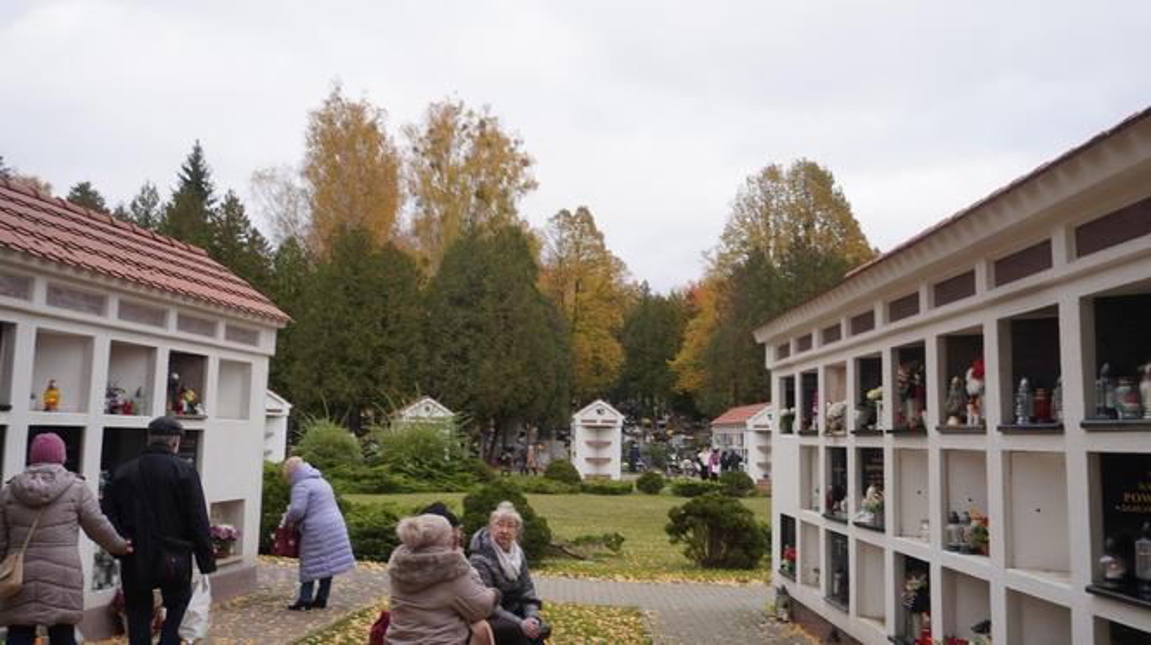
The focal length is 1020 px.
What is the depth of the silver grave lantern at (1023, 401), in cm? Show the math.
Edge pixels: (1023, 376), (1023, 425)
True span ≈ 31.0 cm
Apparent span = 425 − 376 = 49 px
Distance = focal length × true span ÷ apparent span = 1020 × 31.0 ÷ 49 = 645.3 cm
